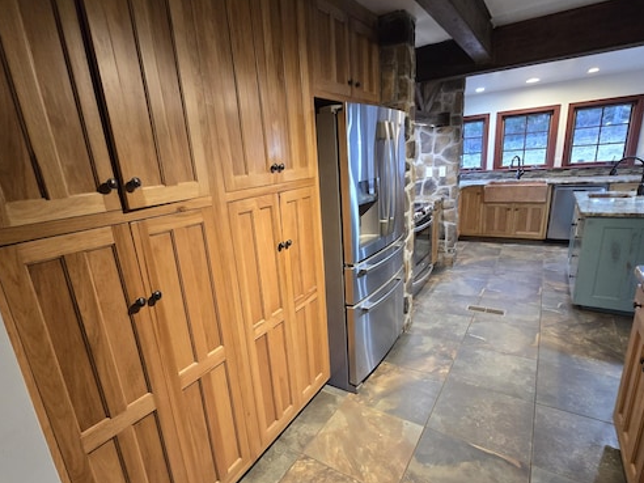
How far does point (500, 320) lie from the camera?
2.98 m

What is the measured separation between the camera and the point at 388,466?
159 centimetres

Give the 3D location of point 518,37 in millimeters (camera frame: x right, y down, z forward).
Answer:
(1598, -1654, 2945)

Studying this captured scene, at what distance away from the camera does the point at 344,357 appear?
2108mm

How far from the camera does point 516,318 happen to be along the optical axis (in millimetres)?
2988

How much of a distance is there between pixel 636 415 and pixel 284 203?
173 cm

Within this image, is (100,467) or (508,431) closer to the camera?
(100,467)

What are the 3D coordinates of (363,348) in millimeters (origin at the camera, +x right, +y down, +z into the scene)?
(259, 693, 2138)

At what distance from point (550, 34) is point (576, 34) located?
0.56 feet

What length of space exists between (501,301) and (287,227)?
2.62 meters

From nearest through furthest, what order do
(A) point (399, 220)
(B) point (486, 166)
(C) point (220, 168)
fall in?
1. (C) point (220, 168)
2. (A) point (399, 220)
3. (B) point (486, 166)

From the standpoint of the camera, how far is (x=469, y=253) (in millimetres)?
4986

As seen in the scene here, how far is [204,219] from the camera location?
1225 mm

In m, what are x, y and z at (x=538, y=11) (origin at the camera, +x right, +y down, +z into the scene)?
(1.63, -1.73, 2.74)

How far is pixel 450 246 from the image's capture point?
442 centimetres

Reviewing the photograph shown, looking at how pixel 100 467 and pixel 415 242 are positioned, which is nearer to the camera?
pixel 100 467

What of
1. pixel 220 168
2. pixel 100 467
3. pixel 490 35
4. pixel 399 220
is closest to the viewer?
pixel 100 467

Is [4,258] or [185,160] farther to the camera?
[185,160]

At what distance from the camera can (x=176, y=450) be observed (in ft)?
3.80

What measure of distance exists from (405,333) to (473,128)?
15.7 ft

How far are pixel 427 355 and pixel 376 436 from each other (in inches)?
35.6

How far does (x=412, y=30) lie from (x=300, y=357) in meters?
2.30

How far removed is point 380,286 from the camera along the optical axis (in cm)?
224
